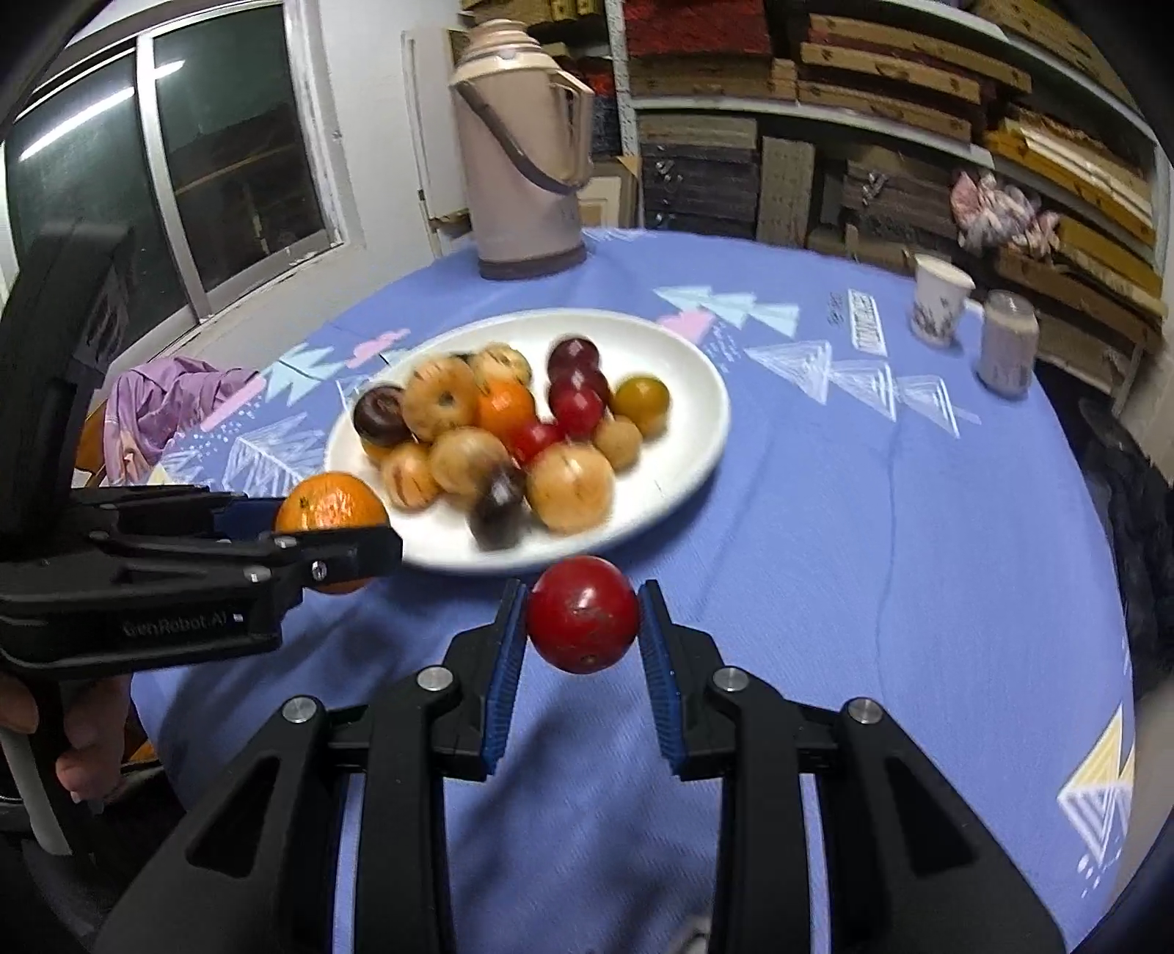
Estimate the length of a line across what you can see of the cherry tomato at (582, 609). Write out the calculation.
Actual size ≈ 3.2 cm
Opposite edges: (582, 556), (582, 674)
Size in the image = 674 - 556 = 118 px
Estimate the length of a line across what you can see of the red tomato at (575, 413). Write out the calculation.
Actual size ≈ 2.8 cm
Opposite edges: (553, 413), (603, 415)
Size in the image = √((603 - 553)² + (415 - 413)²) = 50 px
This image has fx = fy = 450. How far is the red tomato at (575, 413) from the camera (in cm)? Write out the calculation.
Depth = focal length · actual size / size in the image = 450 · 2.8 / 50 = 25.2 cm
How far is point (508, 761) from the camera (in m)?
0.154
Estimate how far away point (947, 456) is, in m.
0.244
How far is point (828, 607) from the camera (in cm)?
18.6
